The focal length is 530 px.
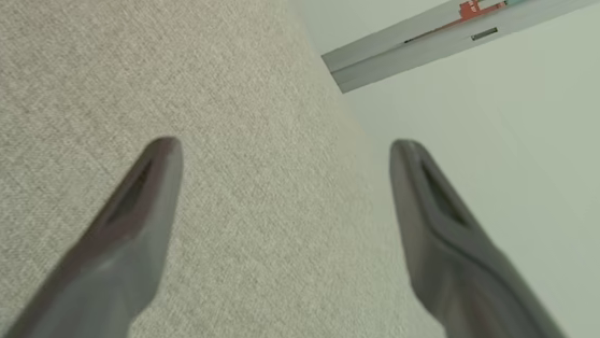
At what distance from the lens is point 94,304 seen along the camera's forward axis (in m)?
0.070

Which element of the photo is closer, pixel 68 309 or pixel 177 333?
pixel 68 309

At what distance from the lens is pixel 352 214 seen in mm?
383

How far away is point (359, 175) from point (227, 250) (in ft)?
0.663

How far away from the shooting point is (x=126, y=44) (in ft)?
0.717

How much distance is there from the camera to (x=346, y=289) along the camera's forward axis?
33.8 centimetres

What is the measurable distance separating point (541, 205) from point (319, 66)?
1.964 feet

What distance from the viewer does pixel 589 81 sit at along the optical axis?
741 mm

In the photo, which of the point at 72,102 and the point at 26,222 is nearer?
the point at 26,222

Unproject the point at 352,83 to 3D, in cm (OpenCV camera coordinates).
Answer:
(7.9, -13.1, 80.2)

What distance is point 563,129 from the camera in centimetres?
79.1

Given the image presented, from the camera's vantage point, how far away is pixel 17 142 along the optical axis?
16.4 centimetres

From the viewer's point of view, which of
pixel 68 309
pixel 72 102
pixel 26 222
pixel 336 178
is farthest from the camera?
pixel 336 178

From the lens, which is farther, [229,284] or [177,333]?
[229,284]

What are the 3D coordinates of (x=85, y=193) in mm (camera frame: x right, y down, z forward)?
(-76, 9, 183)

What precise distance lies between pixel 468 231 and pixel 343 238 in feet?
0.894

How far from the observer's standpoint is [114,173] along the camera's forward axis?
7.72 inches

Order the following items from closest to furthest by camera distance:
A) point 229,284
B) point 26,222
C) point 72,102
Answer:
point 26,222, point 72,102, point 229,284

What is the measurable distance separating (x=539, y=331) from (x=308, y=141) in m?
0.284

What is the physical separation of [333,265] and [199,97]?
14.0 cm

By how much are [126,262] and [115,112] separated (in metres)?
0.140

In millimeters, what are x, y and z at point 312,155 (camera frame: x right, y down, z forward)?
(8, -9, 351)

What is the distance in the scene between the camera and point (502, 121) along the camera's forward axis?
80.0 centimetres
